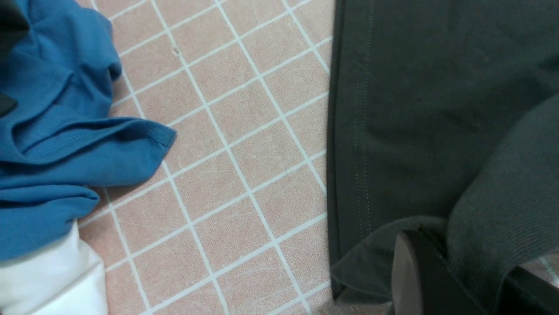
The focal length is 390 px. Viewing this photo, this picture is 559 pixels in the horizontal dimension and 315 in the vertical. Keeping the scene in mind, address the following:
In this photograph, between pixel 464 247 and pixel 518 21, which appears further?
pixel 518 21

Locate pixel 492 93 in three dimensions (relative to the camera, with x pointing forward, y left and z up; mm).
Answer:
(278, -148, 48)

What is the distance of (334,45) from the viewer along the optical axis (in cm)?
31.4

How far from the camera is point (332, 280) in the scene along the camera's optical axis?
26.1 cm

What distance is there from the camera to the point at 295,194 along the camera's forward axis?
11.16 inches

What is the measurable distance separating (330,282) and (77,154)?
0.610 feet

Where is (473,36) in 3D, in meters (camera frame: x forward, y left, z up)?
(0.296, -0.144, 0.093)

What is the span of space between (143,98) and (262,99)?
0.100 m

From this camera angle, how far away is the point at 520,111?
10.63 inches

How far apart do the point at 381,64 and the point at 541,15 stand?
120 millimetres

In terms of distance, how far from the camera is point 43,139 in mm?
249

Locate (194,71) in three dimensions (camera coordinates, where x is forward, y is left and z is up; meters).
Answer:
(0.327, 0.071, 0.075)

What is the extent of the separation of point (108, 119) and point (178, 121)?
52 mm

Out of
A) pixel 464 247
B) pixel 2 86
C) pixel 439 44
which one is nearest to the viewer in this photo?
pixel 464 247

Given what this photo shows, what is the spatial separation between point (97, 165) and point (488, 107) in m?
0.270

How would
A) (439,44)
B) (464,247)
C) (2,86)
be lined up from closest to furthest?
(464,247)
(2,86)
(439,44)

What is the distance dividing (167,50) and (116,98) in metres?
0.058

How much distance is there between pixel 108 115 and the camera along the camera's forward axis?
31.6cm

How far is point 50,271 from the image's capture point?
9.72 inches

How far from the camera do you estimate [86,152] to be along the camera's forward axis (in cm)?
26.3

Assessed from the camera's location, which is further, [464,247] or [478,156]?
[478,156]

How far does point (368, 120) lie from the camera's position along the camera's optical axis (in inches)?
11.37
